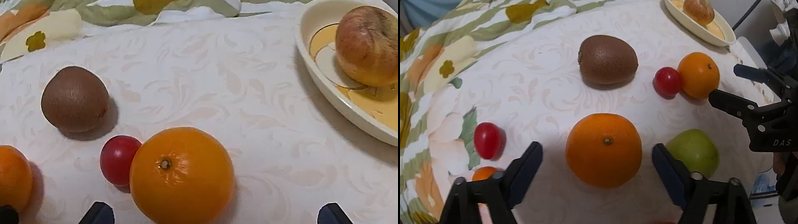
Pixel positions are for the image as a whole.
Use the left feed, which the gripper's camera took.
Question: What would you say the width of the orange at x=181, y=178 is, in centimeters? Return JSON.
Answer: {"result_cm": 5.6}

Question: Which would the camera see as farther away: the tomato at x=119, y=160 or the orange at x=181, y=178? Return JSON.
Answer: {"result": "tomato"}

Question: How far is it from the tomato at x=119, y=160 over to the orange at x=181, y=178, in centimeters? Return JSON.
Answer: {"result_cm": 5.4}

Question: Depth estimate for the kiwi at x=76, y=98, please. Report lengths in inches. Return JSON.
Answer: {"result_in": 6.5}

